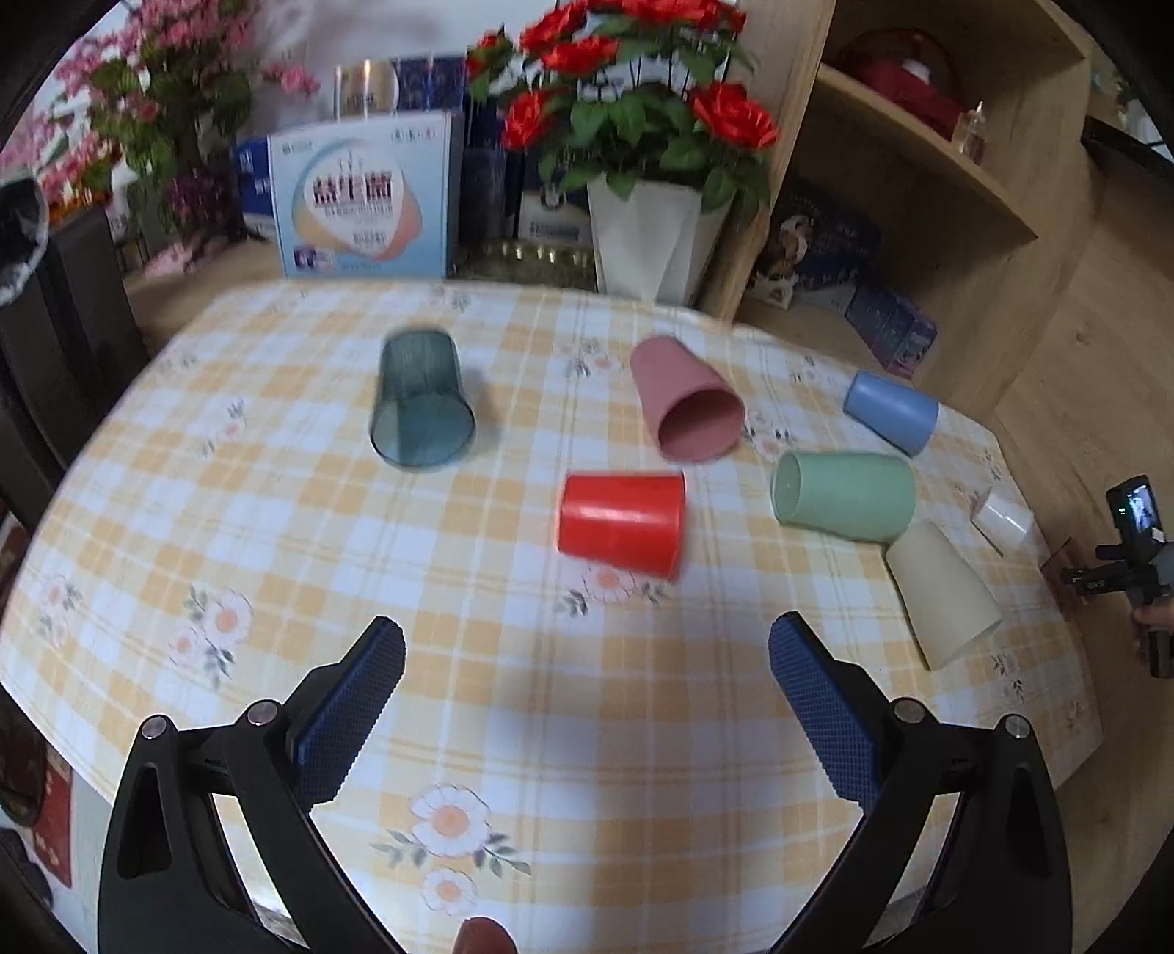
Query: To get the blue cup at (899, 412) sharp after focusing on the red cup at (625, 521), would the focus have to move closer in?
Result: no
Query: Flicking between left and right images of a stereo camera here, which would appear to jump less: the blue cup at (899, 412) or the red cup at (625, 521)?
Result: the blue cup
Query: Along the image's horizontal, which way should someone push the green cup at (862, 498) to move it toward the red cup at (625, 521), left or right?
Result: left
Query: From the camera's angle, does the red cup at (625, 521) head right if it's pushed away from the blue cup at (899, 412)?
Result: no
